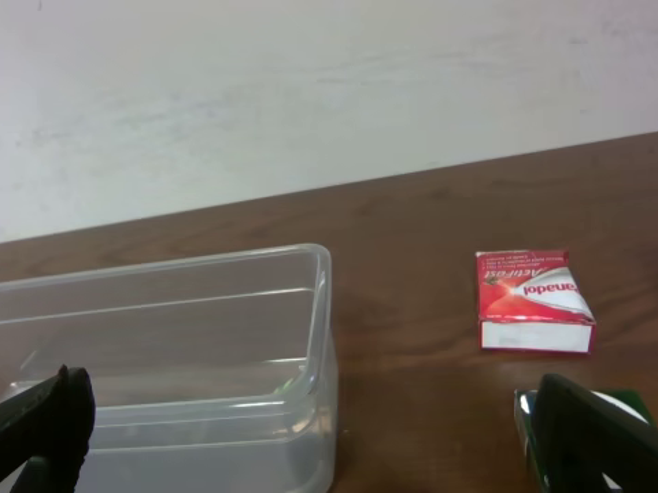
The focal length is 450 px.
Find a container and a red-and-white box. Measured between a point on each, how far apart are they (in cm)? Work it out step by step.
Container: at (196, 334), depth ≈ 33.4 cm
Red-and-white box: at (533, 312), depth ≈ 29.5 cm
Difference across the image ≈ 23.6 cm
Depth difference = 33.4 - 29.5 = 3.9 cm
Total distance = √(difference across the image² + depth difference²) = √(23.6² + 3.9²) = 23.9 cm
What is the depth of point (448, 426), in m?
0.273
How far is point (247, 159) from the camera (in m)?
0.606
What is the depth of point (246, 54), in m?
0.538
